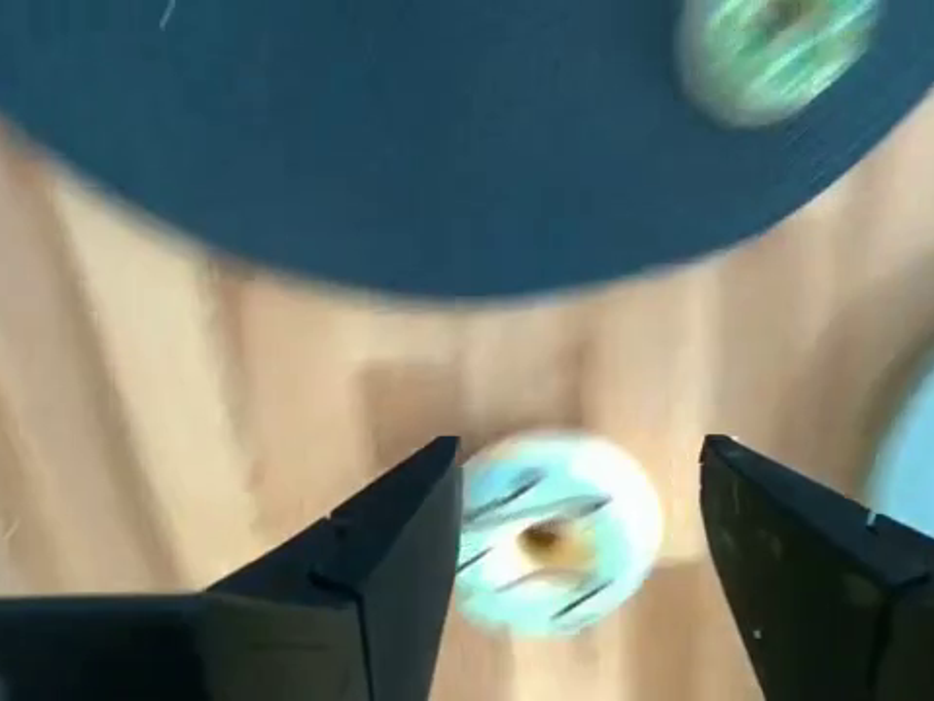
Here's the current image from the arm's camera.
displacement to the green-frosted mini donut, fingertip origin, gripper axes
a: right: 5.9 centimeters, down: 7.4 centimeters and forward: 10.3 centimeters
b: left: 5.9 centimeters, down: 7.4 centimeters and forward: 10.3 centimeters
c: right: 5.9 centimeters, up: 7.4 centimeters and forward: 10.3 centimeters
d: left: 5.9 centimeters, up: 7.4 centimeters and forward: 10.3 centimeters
c
